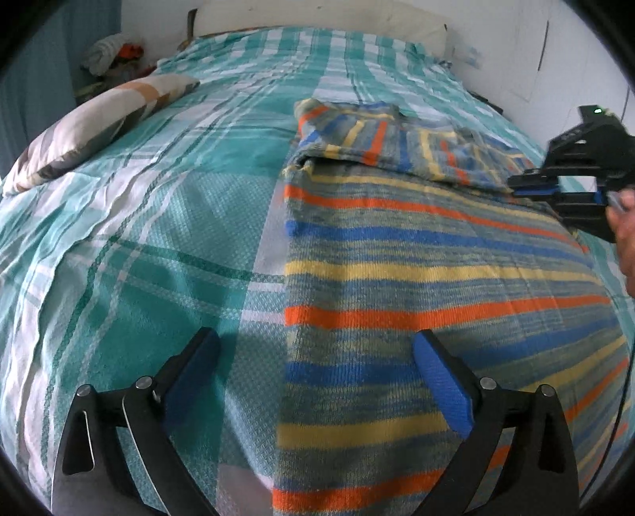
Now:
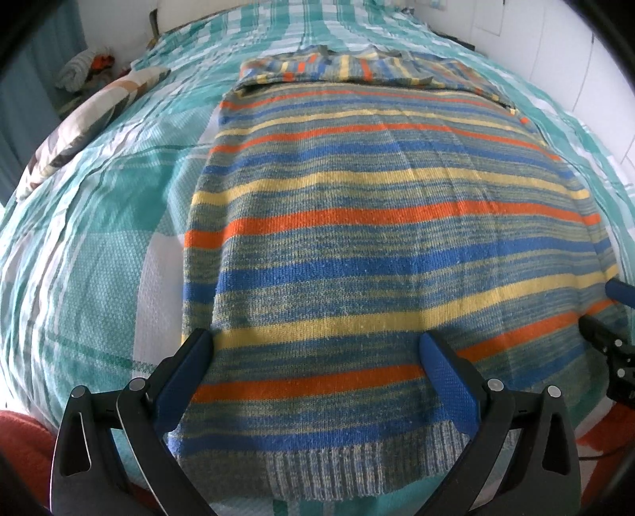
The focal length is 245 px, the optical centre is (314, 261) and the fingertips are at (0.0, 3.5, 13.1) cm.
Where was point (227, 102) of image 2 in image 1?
[296, 189]
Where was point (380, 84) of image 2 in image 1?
[479, 199]
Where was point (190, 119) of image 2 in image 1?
[235, 198]
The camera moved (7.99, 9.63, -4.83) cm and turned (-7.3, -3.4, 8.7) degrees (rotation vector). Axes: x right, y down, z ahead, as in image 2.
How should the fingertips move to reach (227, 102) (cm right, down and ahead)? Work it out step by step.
Same point in image 1: (296, 189)
Lens distortion: too large to triangulate
Depth ≈ 21.0 cm
Right of the camera ≈ -9.4 cm
Down from the camera ≈ -17.1 cm
From the fingertips = (right, down, depth) - fingertips = (-9.4, -17.1, 21.0) - (0.0, 3.5, 13.1) = (-9.4, -20.6, 7.9) cm
Would the fingertips close on that exact spot? no
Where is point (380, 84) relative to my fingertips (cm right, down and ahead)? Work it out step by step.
Same point in image 1: (479, 199)
Lens distortion: too large to triangulate
Depth ≈ 22.0 cm
Right of the camera ≈ 7.6 cm
Down from the camera ≈ -20.3 cm
From the fingertips = (right, down, depth) - fingertips = (7.6, -20.3, 22.0) - (0.0, 3.5, 13.1) = (7.6, -23.8, 8.9) cm
Would the fingertips close on that exact spot? no
